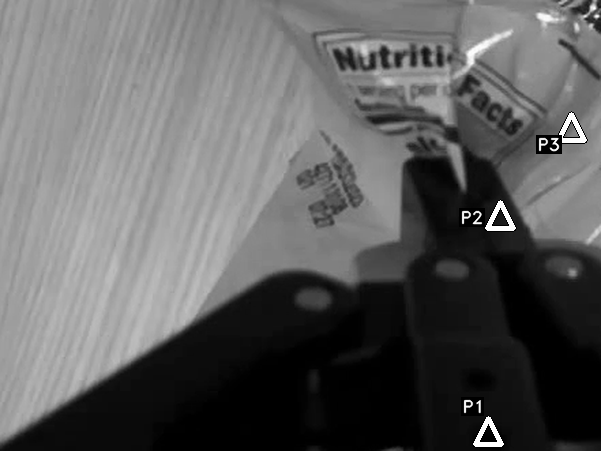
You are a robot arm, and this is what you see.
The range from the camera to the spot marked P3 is 0.180 metres.
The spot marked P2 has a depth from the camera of 0.147 metres.
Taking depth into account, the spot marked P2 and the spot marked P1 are 0.061 metres apart.
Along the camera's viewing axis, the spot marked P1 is 0.091 metres out.
